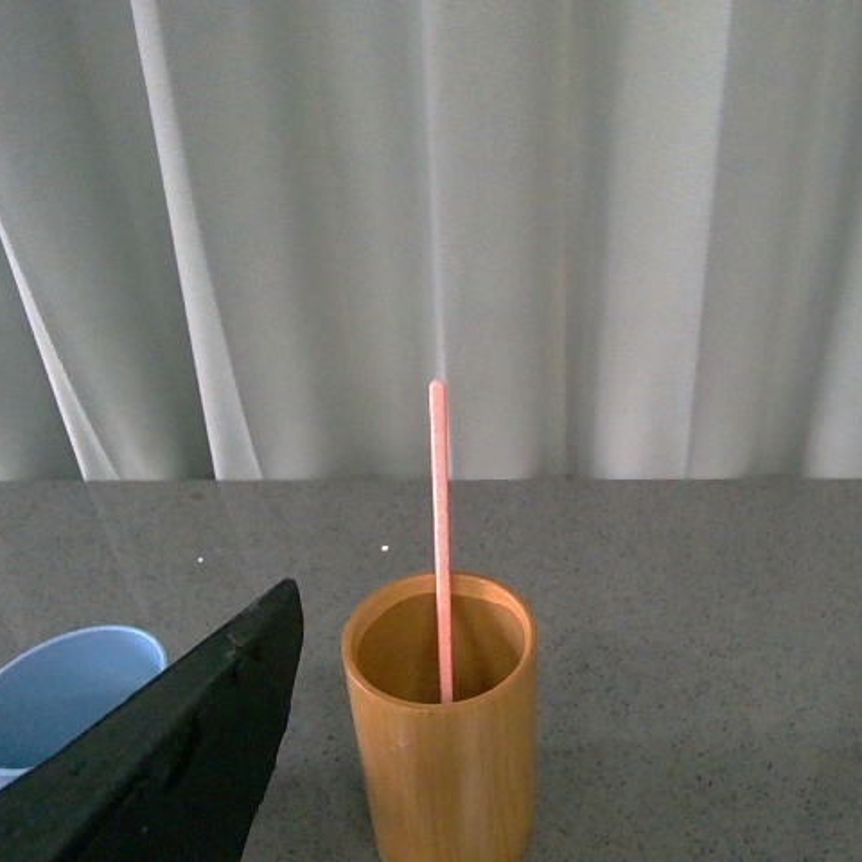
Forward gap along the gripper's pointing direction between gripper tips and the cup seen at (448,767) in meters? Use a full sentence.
Measured along the approach axis, the fingertips are short of the cup seen at (448,767) by 0.103m.
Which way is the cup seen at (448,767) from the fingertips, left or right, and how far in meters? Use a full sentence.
For the fingers to line up with the cup seen at (448,767), the hand should shift 0.038m left.
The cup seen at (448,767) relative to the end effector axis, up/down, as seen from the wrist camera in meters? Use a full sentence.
In the end effector frame, the vertical misalignment between the approach axis and the cup seen at (448,767) is 0.183m down.
